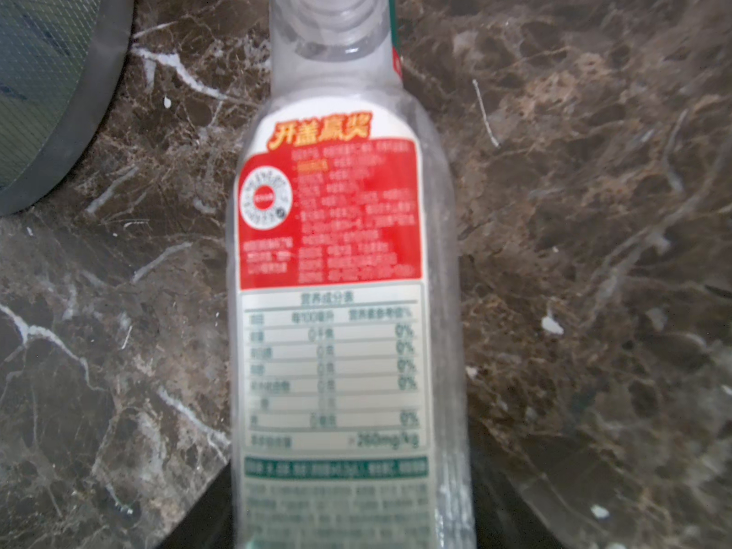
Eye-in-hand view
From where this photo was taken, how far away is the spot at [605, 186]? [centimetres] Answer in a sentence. The camera sees the spot at [605, 186] at a depth of 10.8cm.
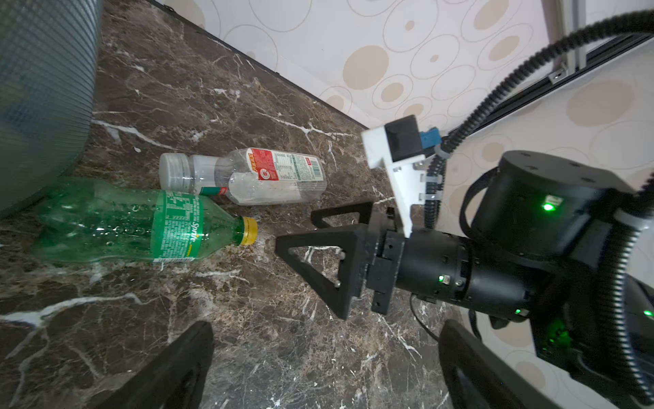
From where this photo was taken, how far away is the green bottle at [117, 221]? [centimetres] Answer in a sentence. The camera sees the green bottle at [117, 221] at a depth of 17.2cm.
